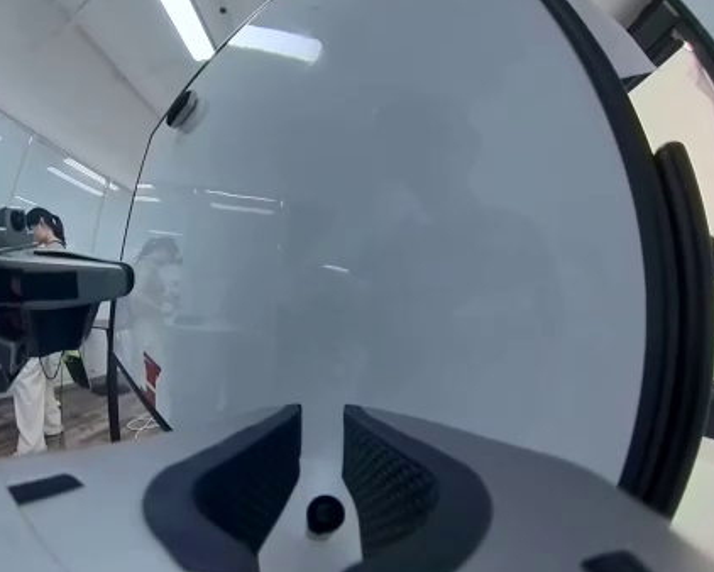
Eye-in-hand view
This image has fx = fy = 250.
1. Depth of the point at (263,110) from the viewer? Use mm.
290mm.
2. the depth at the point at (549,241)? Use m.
0.126m.
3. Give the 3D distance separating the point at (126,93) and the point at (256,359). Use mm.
3813mm.
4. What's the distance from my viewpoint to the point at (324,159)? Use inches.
8.6in.
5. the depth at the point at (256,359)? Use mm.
238mm.
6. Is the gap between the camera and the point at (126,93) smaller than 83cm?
Nope.
